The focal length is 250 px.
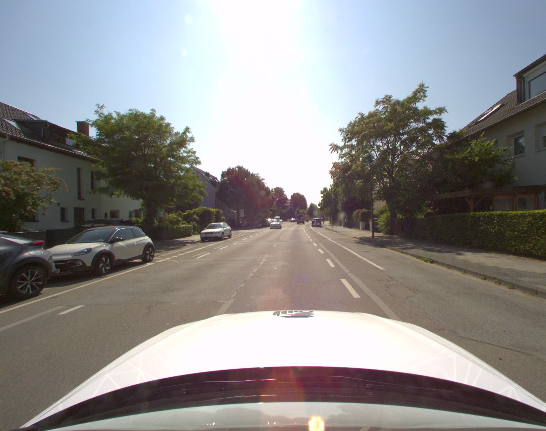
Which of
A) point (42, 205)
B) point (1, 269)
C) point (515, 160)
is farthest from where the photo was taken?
point (515, 160)

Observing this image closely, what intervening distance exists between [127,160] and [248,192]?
30763mm

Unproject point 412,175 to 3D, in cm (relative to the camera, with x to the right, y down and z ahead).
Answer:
(876, -247, 1484)

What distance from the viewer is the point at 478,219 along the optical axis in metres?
9.60

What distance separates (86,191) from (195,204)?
1440 centimetres

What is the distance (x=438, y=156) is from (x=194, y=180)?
61.1 ft

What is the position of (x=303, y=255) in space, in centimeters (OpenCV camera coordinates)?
(125, 160, 990)

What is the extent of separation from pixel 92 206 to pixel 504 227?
26378 millimetres

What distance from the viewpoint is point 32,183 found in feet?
36.1

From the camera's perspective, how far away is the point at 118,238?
28.4ft

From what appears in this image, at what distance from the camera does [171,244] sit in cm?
1682

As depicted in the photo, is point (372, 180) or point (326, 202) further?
point (326, 202)

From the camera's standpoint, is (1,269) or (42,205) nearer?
(1,269)

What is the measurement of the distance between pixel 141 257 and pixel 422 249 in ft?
38.4

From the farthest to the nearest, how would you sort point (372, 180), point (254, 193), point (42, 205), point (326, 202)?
1. point (326, 202)
2. point (254, 193)
3. point (372, 180)
4. point (42, 205)

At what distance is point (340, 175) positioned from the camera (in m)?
18.3

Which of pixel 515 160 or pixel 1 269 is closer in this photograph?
pixel 1 269

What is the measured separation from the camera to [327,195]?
52.5 metres

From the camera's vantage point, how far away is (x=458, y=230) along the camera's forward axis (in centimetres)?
1057

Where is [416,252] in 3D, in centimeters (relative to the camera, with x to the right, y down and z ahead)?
(594, 150, 981)

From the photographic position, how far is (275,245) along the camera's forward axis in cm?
1407

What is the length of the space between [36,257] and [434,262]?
11.0m

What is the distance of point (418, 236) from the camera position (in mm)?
14179
